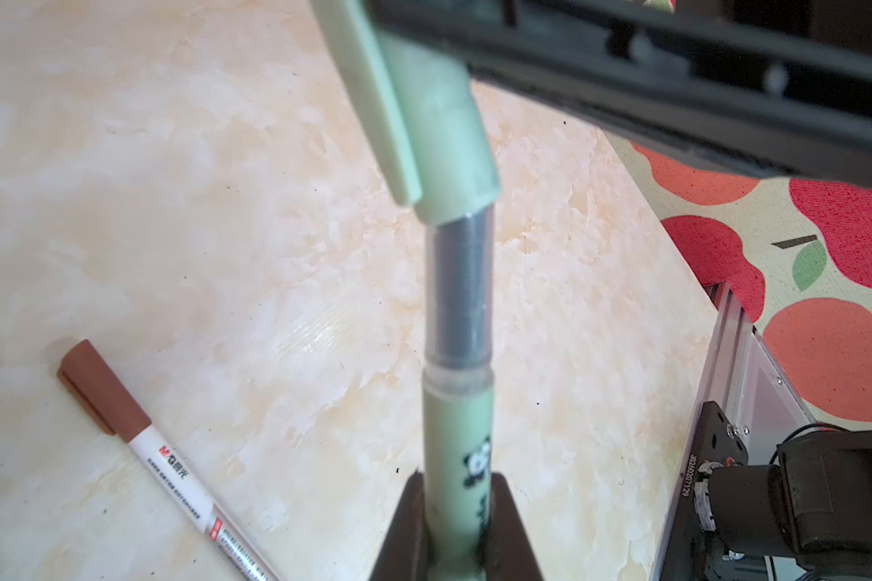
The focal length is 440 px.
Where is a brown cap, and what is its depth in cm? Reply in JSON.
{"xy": [87, 376], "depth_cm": 17.8}
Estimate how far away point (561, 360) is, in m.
0.362
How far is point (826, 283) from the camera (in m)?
0.553
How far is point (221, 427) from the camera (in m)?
0.207
